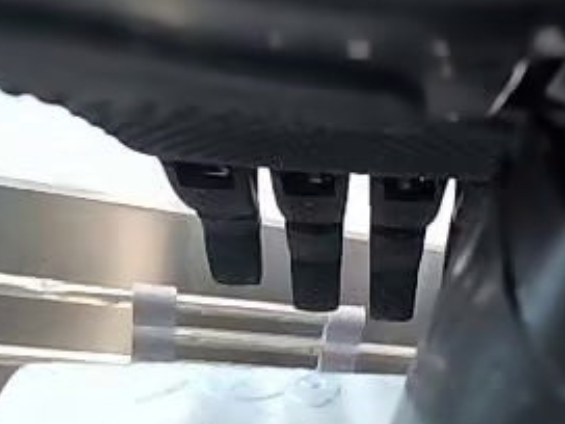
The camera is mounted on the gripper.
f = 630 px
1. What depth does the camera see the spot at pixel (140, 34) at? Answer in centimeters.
I'd estimate 6.3 cm.
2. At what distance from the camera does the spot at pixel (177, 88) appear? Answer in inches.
Depth: 2.7 in.
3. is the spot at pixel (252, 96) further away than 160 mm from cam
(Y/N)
N.
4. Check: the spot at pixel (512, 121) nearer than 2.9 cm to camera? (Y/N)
N.
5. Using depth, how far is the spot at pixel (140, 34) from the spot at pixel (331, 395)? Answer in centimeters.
Roughly 11.4 cm in a straight line.
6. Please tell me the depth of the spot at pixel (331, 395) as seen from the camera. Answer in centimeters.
I'd say 15.7 cm.
